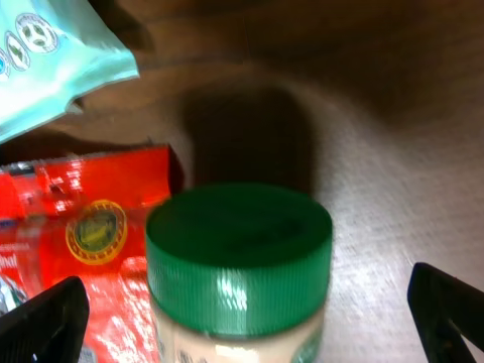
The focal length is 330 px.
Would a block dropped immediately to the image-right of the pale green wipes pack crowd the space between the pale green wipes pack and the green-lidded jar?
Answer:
yes
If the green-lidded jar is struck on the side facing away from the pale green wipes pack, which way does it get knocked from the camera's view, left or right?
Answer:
left
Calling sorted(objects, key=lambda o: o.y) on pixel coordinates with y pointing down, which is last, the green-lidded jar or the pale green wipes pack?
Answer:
the green-lidded jar
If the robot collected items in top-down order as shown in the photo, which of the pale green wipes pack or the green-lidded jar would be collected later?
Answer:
the green-lidded jar
